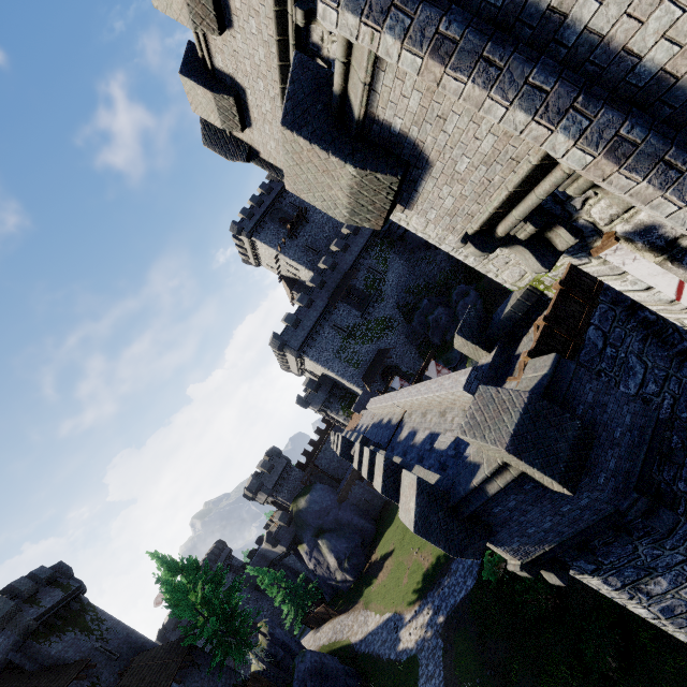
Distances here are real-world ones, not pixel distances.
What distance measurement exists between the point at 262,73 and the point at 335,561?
4775 cm

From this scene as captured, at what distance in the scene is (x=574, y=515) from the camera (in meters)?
7.80

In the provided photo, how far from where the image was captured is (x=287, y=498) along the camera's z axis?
49.0 metres

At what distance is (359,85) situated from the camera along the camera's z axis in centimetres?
404

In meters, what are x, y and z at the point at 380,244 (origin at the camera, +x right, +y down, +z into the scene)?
(5.01, -13.42, 46.44)

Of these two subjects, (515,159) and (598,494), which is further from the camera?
(598,494)

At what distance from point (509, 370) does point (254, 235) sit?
152 feet

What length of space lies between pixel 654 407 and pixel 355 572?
41.9 m

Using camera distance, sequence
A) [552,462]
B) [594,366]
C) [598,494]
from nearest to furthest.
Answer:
1. [552,462]
2. [598,494]
3. [594,366]

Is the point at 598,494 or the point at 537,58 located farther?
the point at 598,494

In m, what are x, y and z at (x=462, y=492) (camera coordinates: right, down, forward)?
(2.89, 3.62, 8.36)

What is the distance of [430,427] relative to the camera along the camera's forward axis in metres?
16.0

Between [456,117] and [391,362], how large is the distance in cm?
3987

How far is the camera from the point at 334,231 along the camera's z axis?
52.3 m

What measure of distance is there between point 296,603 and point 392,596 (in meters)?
16.9

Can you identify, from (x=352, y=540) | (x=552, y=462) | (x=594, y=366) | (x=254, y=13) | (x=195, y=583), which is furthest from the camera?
(x=352, y=540)

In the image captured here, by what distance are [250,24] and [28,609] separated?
4047cm

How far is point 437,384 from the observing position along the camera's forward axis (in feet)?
49.3

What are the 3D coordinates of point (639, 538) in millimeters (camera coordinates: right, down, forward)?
(7022, 4626, 8156)

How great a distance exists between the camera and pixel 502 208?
15.1ft

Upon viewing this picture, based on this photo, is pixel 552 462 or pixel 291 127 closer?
pixel 291 127

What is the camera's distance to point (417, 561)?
31.0 metres

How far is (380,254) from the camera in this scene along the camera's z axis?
46.1 meters
